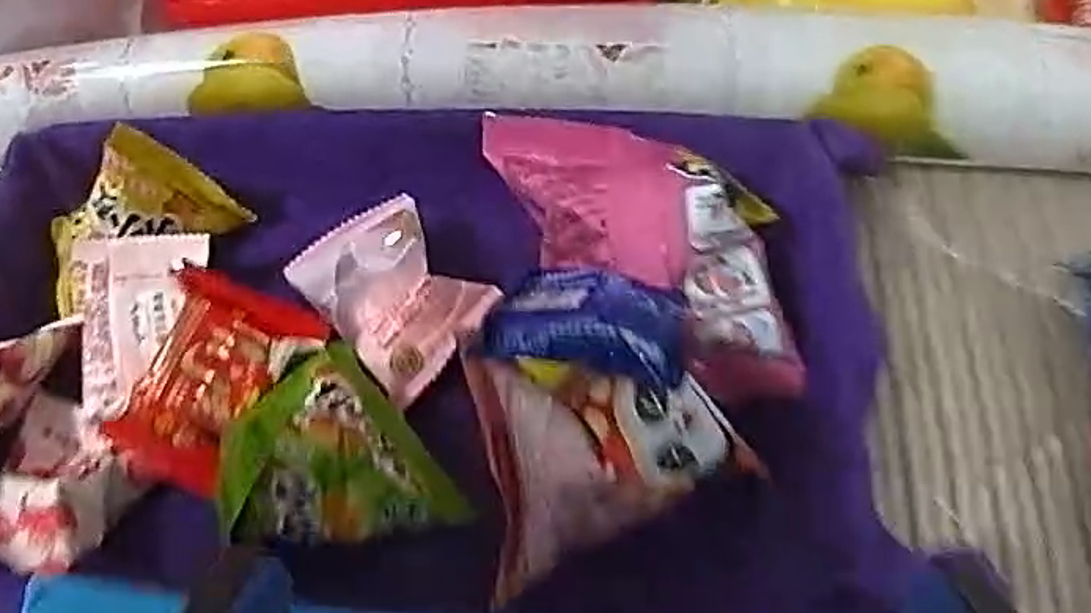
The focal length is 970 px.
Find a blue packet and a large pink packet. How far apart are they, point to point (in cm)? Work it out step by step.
Blue packet: pixel (602, 321), depth ≈ 26.6 cm
Large pink packet: pixel (621, 200), depth ≈ 30.1 cm
Gap in the image plane ≈ 3.8 cm
Depth gap = 30.1 - 26.6 = 3.5 cm
Total distance = √(gap in the image plane² + depth gap²) = √(3.8² + 3.5²) = 5.2 cm
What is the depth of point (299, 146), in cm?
36.8
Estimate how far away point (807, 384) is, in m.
0.310
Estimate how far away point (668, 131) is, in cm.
36.1
